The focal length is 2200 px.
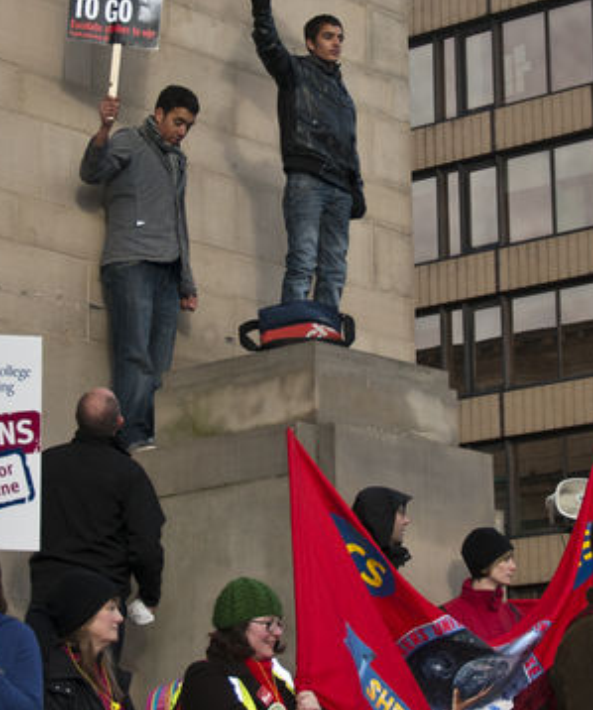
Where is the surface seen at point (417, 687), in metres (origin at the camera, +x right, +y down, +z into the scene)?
(0.51, 1.40, 9.27)

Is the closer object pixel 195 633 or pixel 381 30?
pixel 195 633

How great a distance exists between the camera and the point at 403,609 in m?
9.46

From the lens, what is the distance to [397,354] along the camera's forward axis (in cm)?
1570

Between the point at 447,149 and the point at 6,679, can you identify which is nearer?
the point at 6,679

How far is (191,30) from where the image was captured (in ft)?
47.8

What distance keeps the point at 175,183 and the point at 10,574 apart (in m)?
2.65

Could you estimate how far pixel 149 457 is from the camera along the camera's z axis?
12179mm

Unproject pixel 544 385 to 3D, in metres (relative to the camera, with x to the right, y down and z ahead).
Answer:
(5.66, 0.70, 50.52)

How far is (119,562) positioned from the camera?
10091 mm

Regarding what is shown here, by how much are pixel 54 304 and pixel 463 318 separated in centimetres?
3972

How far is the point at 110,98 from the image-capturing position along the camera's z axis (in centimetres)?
1283

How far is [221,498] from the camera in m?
11.7

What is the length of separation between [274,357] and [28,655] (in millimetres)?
4848

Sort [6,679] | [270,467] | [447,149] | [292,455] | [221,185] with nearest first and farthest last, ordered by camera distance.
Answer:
[6,679]
[292,455]
[270,467]
[221,185]
[447,149]

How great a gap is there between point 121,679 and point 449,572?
14.0 ft

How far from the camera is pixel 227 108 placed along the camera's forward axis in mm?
14692

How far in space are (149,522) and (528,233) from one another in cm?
4248

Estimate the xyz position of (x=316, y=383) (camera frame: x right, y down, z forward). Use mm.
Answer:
(104, 152, 11630)

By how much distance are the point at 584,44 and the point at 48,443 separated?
40262 mm

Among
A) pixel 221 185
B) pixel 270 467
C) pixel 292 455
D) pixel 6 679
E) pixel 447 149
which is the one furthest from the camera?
pixel 447 149

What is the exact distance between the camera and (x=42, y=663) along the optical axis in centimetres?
744

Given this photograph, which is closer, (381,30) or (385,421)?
(385,421)
